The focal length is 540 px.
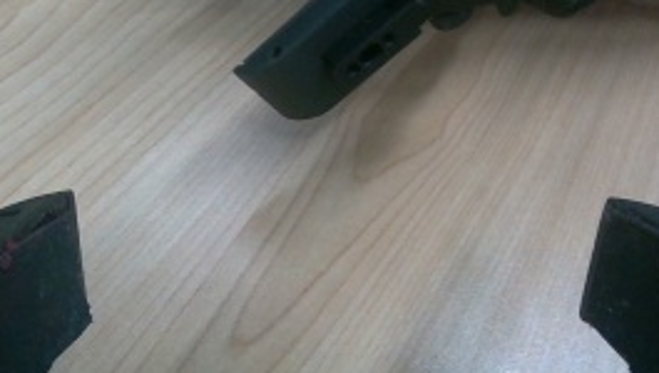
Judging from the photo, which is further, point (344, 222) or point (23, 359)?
point (344, 222)

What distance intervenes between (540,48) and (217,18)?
117 mm

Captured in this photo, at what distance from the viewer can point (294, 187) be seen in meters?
0.15

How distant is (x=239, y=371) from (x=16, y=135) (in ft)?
0.31

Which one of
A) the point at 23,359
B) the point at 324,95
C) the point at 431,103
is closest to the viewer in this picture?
the point at 23,359

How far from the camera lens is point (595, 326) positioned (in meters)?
0.09

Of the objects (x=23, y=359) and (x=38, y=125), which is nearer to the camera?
(x=23, y=359)

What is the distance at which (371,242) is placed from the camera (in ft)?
0.47

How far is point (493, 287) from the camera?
14.2 cm

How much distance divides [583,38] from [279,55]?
14.0cm

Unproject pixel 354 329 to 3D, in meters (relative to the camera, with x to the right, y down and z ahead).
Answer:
(0.006, 0.034, 0.129)

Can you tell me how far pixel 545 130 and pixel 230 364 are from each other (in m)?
0.12

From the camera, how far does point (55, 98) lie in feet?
0.52

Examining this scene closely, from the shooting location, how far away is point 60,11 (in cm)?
18.2

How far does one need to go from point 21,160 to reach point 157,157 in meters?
0.04

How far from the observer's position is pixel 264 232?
0.463ft

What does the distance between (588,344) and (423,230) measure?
0.05 m

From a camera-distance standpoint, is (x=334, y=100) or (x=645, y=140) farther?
(x=645, y=140)

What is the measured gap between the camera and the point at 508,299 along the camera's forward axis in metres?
0.14

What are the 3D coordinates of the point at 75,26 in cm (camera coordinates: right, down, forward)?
(-8.7, -5.5, 17.8)

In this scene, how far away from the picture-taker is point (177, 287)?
0.13 meters

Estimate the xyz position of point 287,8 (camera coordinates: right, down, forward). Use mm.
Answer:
(-16, -65, 199)

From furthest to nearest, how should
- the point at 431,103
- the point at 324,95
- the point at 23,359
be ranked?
1. the point at 431,103
2. the point at 324,95
3. the point at 23,359
